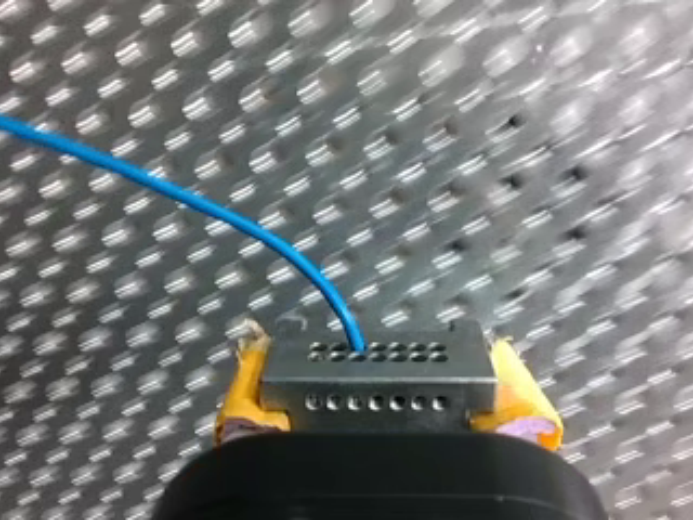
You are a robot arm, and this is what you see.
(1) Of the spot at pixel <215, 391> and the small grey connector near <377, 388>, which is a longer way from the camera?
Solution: spot at pixel <215, 391>
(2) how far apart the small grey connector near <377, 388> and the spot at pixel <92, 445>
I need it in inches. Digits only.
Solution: 7.8
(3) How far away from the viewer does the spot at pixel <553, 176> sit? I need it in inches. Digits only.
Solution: 8.3
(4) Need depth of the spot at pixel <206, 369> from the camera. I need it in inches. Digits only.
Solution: 10.0
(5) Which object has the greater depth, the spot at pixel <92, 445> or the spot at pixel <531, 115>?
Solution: spot at pixel <92, 445>
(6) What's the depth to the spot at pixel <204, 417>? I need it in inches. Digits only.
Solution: 10.3
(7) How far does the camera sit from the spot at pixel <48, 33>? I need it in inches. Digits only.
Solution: 8.9
